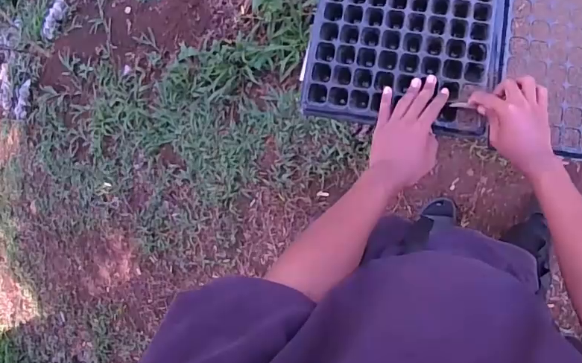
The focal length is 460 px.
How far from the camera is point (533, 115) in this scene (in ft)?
1.667

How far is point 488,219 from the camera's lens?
4.251 ft

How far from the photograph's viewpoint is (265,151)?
1.530m

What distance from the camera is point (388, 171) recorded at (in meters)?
0.542

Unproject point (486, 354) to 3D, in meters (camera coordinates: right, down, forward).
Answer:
(0.123, 0.122, 0.276)

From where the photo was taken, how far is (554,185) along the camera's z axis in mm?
453

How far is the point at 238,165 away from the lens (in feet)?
5.128

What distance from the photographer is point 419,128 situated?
1.895ft

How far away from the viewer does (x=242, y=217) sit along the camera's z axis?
1598 millimetres

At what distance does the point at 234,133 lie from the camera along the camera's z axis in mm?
1556
